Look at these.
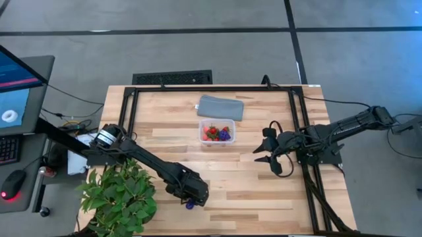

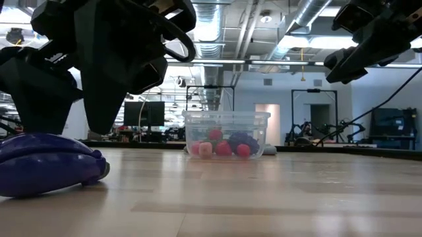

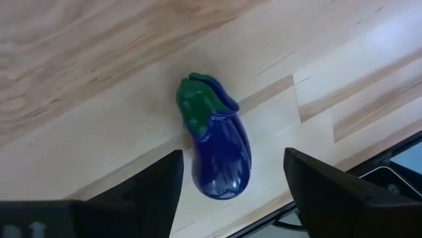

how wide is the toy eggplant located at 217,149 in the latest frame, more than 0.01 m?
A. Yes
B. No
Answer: A
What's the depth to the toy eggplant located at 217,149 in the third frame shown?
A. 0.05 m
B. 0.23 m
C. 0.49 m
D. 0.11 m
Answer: D
